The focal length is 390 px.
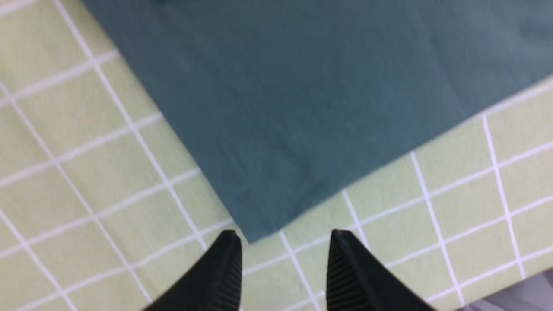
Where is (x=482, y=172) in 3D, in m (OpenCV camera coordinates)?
(0.129, 0.008, 0.249)

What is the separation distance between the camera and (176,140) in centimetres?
22.0

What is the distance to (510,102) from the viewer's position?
23.6 centimetres

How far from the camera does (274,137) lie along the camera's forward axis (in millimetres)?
224

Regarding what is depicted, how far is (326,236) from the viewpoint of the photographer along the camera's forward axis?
250 millimetres

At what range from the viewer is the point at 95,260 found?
23.6cm

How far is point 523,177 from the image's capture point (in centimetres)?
25.3

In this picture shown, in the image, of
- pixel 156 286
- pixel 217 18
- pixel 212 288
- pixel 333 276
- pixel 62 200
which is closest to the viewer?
pixel 212 288

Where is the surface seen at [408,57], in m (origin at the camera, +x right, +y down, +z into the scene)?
(0.072, -0.057, 0.218)

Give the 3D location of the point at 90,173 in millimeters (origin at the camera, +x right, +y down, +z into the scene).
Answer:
(-105, 7, 220)

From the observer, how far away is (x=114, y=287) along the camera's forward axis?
24.3 centimetres

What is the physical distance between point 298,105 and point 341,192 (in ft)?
0.205

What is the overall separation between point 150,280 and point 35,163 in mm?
96

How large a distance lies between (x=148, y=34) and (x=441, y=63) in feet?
0.523

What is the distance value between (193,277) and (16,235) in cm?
19.6

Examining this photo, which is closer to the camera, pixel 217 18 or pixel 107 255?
pixel 217 18

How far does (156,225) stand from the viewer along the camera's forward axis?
0.767 ft

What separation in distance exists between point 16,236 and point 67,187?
0.148 feet

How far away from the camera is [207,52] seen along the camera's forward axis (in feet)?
0.672

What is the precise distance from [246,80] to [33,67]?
0.356ft

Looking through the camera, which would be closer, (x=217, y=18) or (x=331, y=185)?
(x=217, y=18)

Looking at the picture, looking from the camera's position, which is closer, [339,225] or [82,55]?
[82,55]

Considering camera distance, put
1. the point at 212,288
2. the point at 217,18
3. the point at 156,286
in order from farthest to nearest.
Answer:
the point at 156,286 → the point at 217,18 → the point at 212,288
